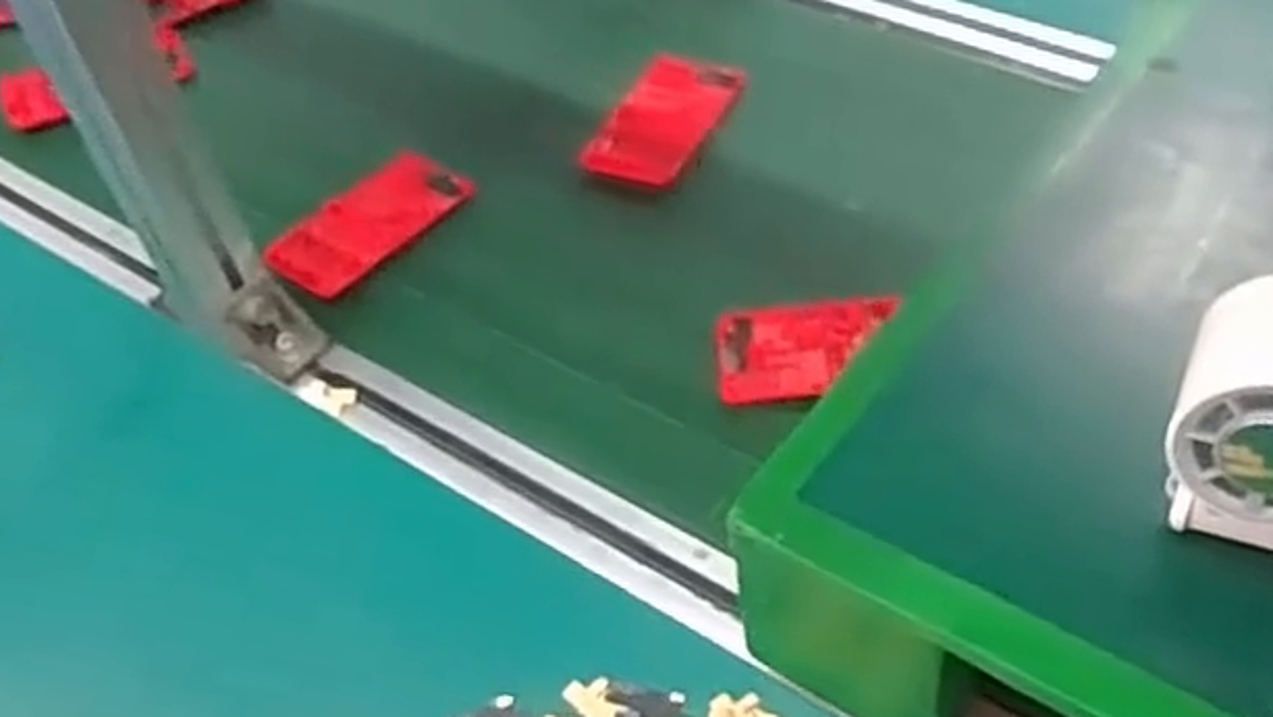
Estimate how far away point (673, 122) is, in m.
0.803
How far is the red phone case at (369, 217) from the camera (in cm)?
76.9
